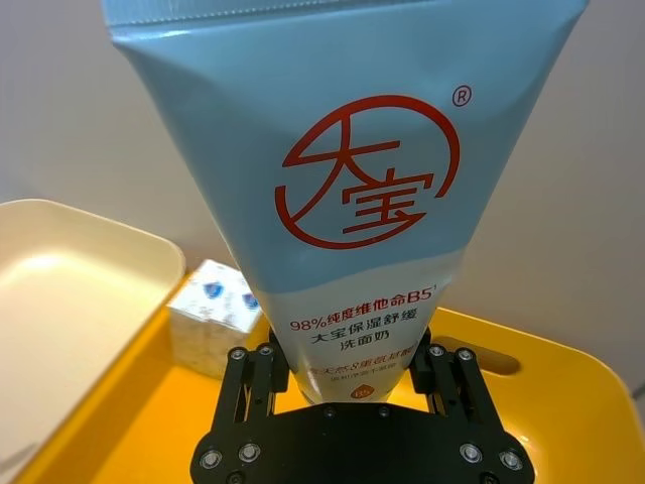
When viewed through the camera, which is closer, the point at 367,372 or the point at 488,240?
the point at 367,372

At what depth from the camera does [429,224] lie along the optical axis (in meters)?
0.090

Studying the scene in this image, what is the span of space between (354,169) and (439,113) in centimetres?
1.7

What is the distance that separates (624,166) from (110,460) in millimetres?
427

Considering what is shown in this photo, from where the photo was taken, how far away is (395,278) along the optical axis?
10.2cm

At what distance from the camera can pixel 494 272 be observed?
300mm

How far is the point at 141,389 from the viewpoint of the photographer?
0.345m

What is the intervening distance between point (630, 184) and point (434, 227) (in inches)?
8.14

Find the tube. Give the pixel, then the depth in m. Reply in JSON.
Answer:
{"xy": [368, 201], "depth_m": 0.079}

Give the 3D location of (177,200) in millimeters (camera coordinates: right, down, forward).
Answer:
(-138, -40, 373)

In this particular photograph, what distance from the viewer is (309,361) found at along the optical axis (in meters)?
0.126

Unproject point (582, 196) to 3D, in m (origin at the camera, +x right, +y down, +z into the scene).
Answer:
(0.159, -0.028, 0.242)

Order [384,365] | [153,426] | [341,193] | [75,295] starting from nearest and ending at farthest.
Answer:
[341,193] < [384,365] < [153,426] < [75,295]

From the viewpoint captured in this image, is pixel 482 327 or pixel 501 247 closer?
pixel 501 247

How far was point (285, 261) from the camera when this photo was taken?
0.285 feet

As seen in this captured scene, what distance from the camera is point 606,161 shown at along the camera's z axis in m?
0.225

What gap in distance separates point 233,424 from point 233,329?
0.651ft

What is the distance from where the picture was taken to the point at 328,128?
6.4 cm
